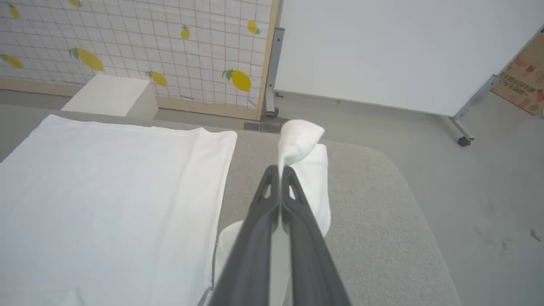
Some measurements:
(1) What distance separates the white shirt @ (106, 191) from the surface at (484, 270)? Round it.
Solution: roughly 117 cm
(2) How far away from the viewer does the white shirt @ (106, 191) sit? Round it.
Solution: roughly 31 cm
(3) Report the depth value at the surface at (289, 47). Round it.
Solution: roughly 95 cm
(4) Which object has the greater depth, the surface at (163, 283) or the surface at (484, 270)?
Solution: the surface at (484, 270)
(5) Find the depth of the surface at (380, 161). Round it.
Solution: roughly 49 cm
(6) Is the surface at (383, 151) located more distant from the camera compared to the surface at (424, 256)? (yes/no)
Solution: yes
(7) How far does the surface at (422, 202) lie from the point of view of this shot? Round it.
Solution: roughly 87 cm
